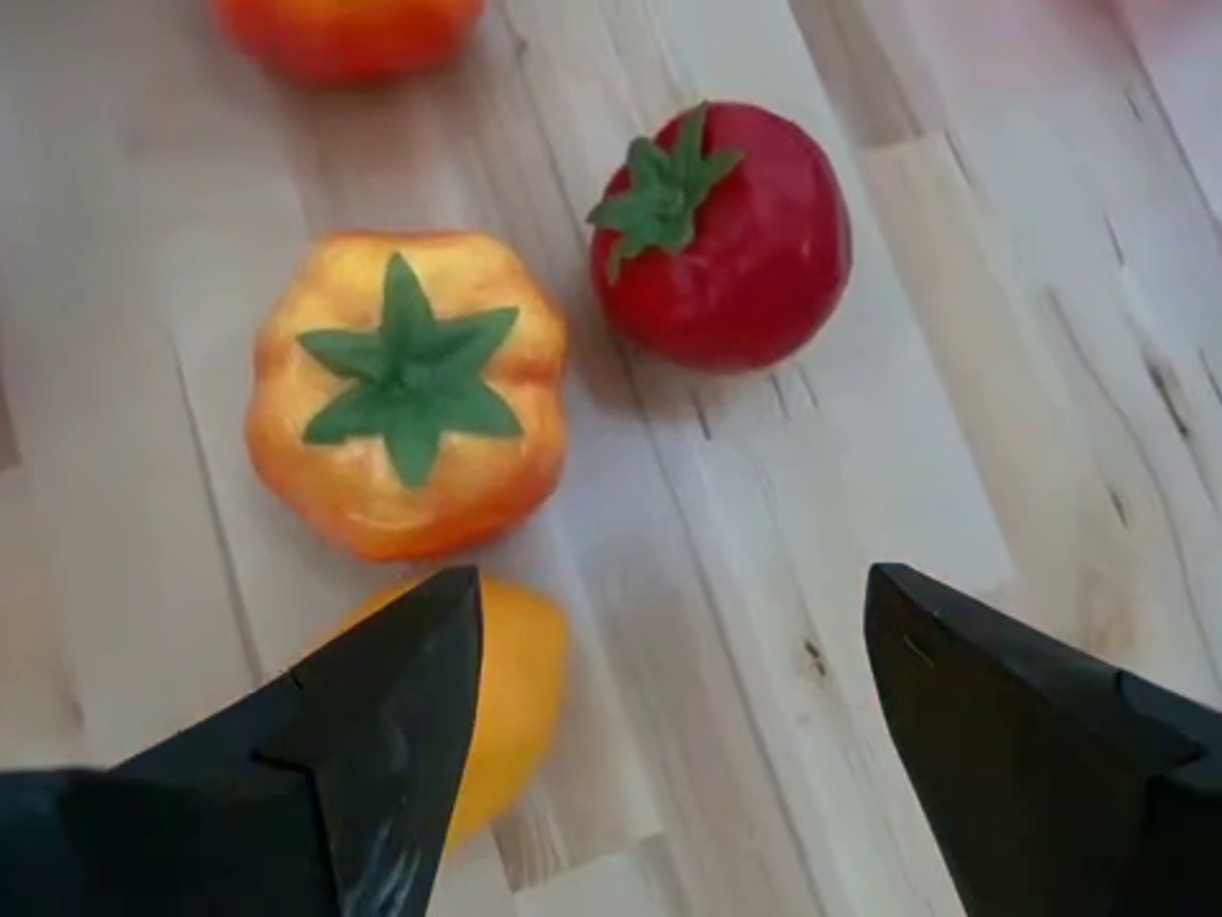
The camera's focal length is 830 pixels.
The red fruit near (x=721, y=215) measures 6.6 centimetres across.
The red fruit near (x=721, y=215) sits 19.5 centimetres from the camera.
